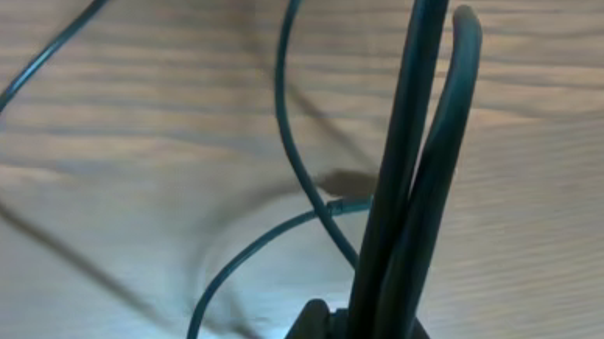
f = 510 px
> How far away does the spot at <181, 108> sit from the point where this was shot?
0.278 metres
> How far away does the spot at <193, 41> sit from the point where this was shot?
0.280 metres
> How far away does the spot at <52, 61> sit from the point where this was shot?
0.272 metres
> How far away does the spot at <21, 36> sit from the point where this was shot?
0.270 metres
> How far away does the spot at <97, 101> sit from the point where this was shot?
0.274 metres
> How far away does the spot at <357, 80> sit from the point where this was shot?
0.290 metres
